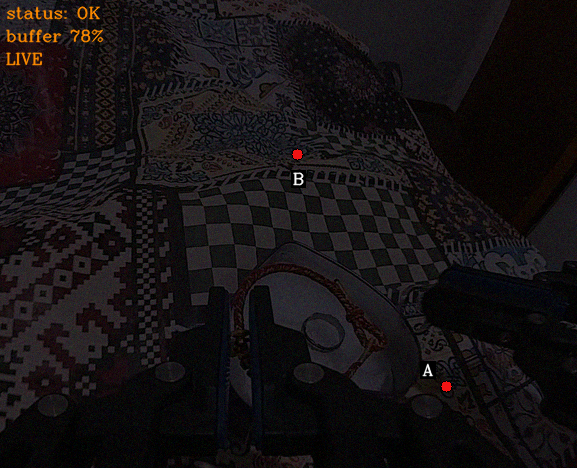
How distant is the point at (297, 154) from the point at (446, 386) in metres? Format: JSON {"estimate_m": 0.243}
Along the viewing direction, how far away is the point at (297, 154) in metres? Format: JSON {"estimate_m": 0.356}
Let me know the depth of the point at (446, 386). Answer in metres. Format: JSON {"estimate_m": 0.213}
